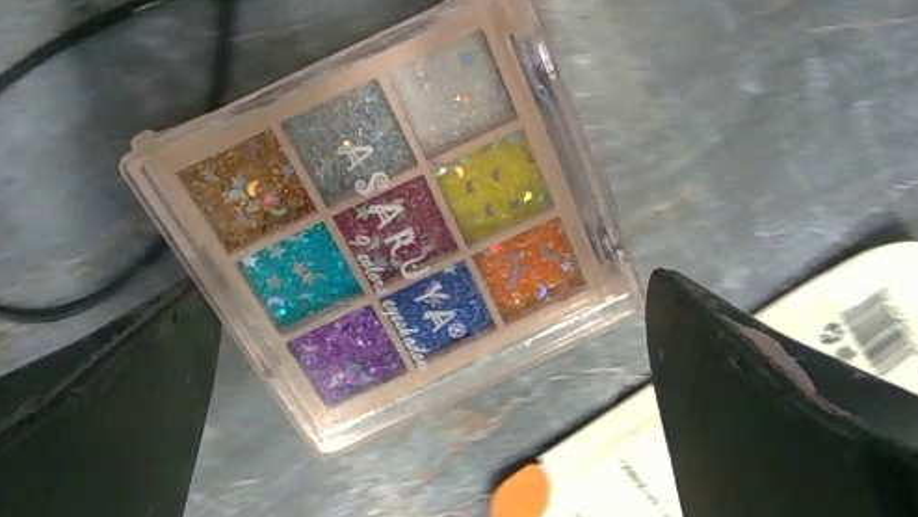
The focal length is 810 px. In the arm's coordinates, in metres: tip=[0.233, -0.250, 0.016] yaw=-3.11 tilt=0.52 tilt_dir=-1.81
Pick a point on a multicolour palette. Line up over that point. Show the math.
Multicolour palette: at (380, 209)
Going straight down, the gripper lands at: (429, 292)
Gap right in the picture ≈ -0.008 m
Gap up in the picture ≈ 0.018 m
Picture right, in the arm's axes = (cos(yaw), sin(yaw)) = (cos(-3.11), sin(-3.11)) = (-1.000, -0.032)
Picture up, in the arm's axes = (-sin(yaw), cos(yaw)) = (0.032, -1.000)
Move = gap right × picture right + gap up × picture up = -0.008 × (-1.000, -0.032) + 0.018 × (0.032, -1.000) = (0.009, -0.018) m
Target = tip + move = (0.233, -0.250) + (0.009, -0.018) = (0.242, -0.268) m
Length of the move = √(0.009² + (-0.018)²) = 0.02012 m
Lined up to begin with (within 0.02 m)? 0.02012 ≥ 0.02, so no
